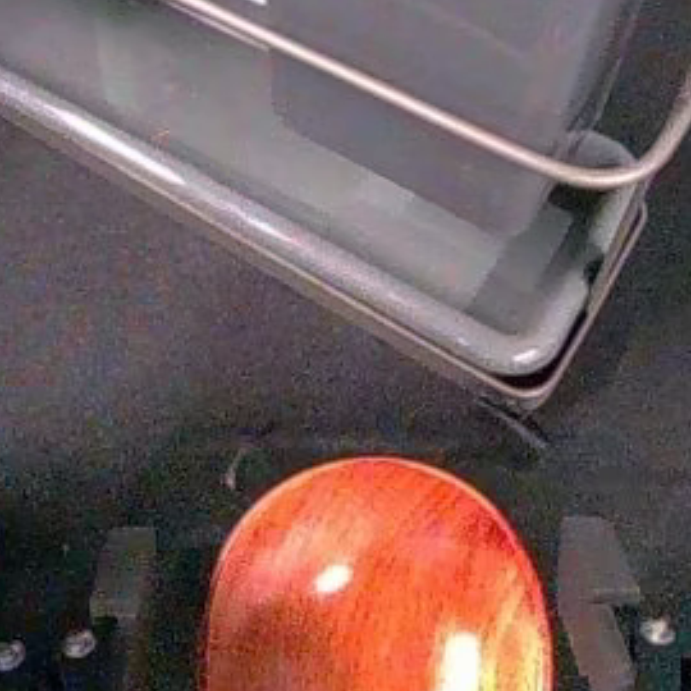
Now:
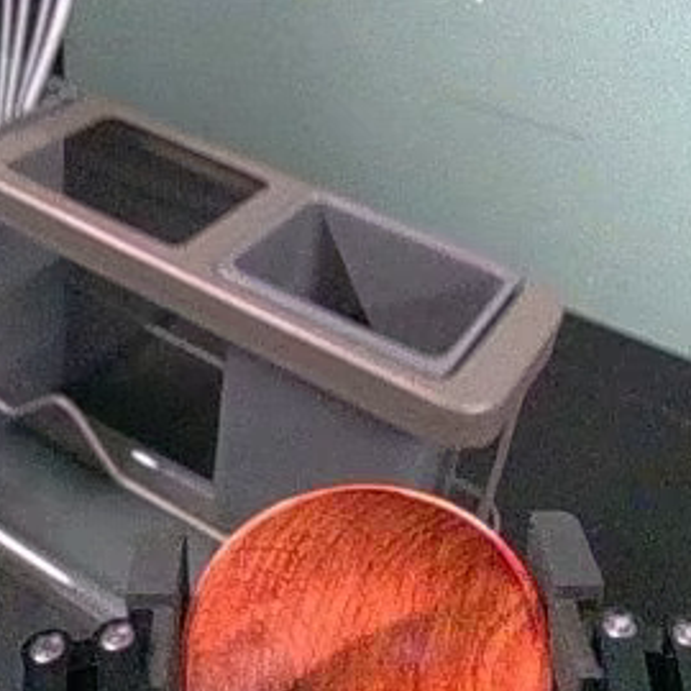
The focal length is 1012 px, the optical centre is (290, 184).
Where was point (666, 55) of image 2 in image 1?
out of view
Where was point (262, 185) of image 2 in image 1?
out of view
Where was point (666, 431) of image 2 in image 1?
out of view
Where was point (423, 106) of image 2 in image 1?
out of view
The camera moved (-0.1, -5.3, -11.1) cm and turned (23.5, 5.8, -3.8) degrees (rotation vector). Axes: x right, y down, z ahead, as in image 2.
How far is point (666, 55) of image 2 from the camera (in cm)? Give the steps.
Match in image 1: out of view, so can't triangulate
Depth by eye ≈ 74.0 cm
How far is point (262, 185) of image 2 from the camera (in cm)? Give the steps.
Match in image 1: out of view, so can't triangulate
Depth by eye ≈ 29.0 cm
